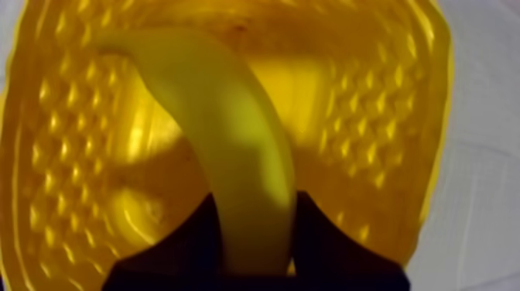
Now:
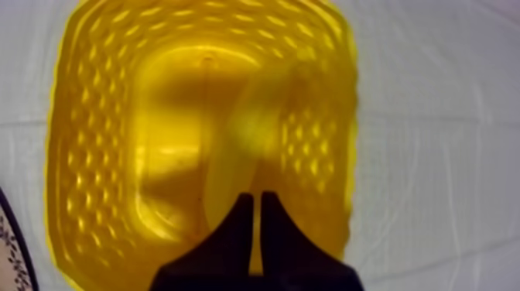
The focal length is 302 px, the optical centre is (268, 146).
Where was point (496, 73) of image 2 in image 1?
out of view
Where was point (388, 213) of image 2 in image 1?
hidden
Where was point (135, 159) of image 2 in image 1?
[128, 142]
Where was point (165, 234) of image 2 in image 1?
[156, 238]
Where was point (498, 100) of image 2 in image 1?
out of view
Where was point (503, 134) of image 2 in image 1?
out of view
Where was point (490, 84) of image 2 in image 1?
out of view
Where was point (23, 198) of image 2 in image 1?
out of view
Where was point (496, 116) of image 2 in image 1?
out of view
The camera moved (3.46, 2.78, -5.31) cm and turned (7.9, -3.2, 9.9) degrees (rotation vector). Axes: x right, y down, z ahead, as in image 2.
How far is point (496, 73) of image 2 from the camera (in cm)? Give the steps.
Same point in image 1: out of view, so can't triangulate
Estimated depth ~ 33.8 cm
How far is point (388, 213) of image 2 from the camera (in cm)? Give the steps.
Same point in image 1: hidden, so can't triangulate
Estimated depth ~ 28.8 cm
